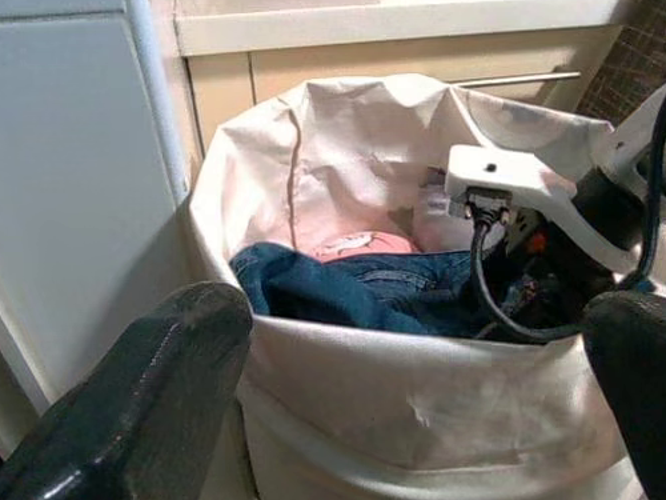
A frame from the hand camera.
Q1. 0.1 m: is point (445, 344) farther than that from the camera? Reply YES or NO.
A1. YES.

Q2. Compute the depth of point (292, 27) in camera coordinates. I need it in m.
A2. 0.495 m.

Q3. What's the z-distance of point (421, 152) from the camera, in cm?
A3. 50.8 cm.

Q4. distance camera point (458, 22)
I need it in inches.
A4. 21.8 in.

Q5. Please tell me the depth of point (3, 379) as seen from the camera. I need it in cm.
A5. 36.7 cm.

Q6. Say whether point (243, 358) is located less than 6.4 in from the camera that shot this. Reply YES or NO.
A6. YES.

